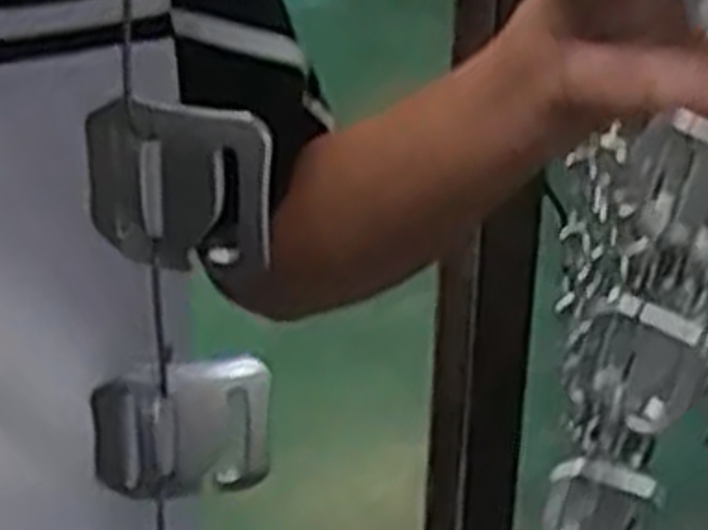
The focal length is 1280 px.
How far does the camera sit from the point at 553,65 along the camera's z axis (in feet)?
1.476

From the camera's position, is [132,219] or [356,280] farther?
[356,280]

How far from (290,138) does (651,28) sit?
220mm

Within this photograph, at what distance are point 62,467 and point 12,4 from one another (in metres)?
0.170

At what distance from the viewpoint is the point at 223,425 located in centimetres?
31.1

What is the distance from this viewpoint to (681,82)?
416mm

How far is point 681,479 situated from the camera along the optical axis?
5.607ft

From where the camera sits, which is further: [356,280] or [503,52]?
[356,280]

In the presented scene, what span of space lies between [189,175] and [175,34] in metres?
0.298

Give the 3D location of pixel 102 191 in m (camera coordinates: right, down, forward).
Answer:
(-0.054, -0.016, 0.285)

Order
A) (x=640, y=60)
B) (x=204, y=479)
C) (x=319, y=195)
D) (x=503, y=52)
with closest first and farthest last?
1. (x=204, y=479)
2. (x=640, y=60)
3. (x=503, y=52)
4. (x=319, y=195)

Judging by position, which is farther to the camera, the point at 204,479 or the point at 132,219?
the point at 204,479

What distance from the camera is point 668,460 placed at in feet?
5.537

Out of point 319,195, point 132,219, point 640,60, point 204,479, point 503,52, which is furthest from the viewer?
point 319,195

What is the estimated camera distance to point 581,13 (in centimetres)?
42.9

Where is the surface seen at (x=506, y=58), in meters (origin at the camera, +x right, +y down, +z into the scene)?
(0.057, -0.076, 0.475)

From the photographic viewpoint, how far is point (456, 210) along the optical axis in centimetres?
51.8

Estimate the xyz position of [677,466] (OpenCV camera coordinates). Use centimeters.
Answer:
(43.4, 27.0, 168.6)

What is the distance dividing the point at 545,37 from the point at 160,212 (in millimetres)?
217

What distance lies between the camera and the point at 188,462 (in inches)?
12.37

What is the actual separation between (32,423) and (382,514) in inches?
58.12

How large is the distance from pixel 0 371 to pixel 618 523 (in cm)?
134.6

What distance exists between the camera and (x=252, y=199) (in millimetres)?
273
